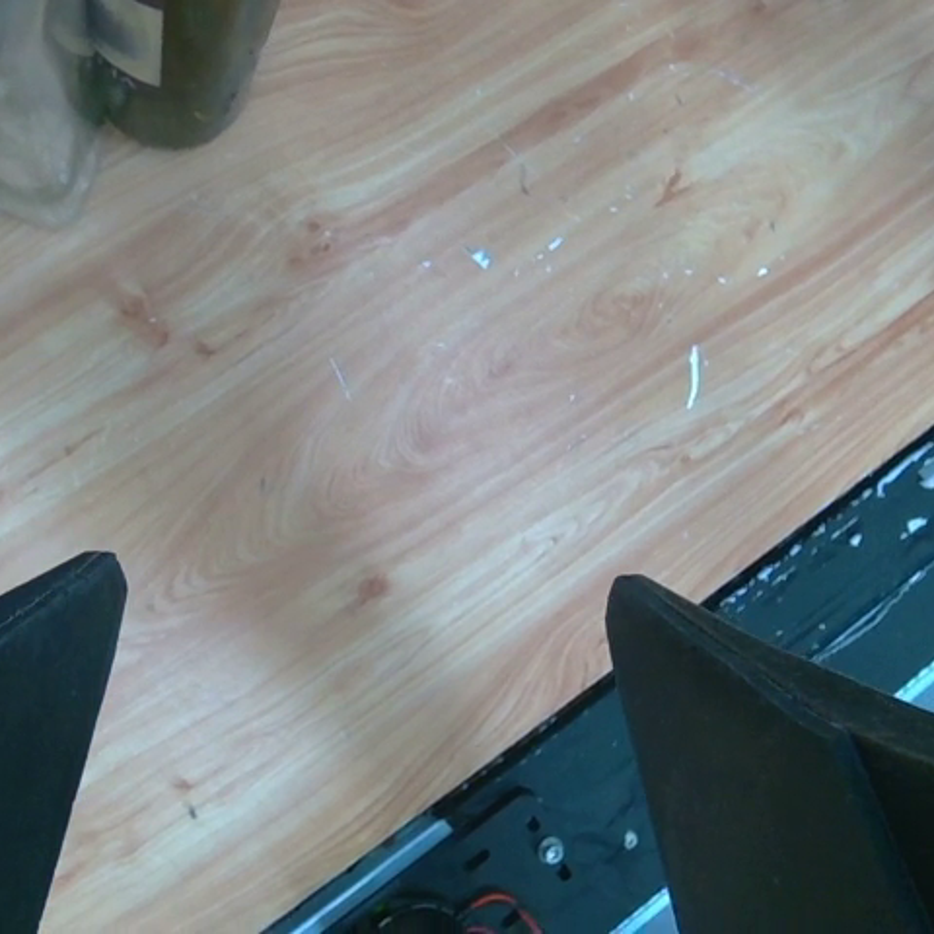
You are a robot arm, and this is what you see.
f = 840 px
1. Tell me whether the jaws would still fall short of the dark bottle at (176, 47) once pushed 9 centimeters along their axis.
Yes.
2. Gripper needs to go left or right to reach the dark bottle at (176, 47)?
Left.
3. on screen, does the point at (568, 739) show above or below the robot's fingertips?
Below.
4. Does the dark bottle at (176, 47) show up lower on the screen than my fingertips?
No.
